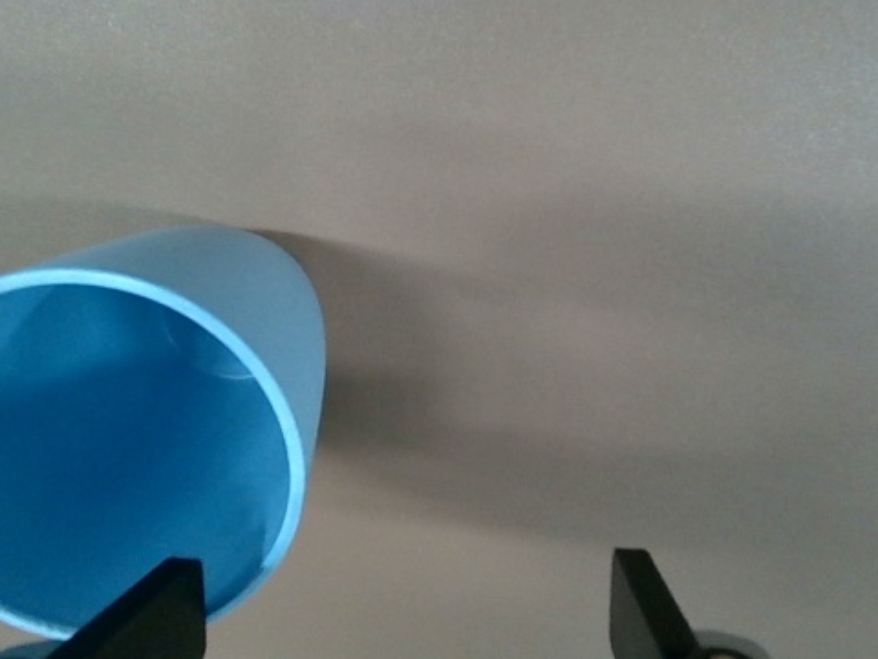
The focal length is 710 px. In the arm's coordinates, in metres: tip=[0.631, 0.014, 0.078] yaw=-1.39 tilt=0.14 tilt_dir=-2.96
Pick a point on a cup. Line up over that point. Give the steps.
Cup: pixel (103, 412)
Where the gripper would land: (425, 416)
Gap right in the picture ≈ -0.086 m
Gap up in the picture ≈ 0.023 m
Picture right, in the arm's axes = (cos(yaw), sin(yaw)) = (cos(-1.39), sin(-1.39)) = (0.180, -0.984)
Picture up, in the arm's axes = (-sin(yaw), cos(yaw)) = (0.984, 0.180)
Move = gap right × picture right + gap up × picture up = -0.086 × (0.180, -0.984) + 0.023 × (0.984, 0.180) = (0.007, 0.089) m
New position = tip + move = (0.631, 0.014) + (0.007, 0.089) = (0.638, 0.103) m
Distance to move = √(0.007² + 0.089²) = 0.089 m
Lined up already (within 0.02 m)? 0.089 ≥ 0.02, so no
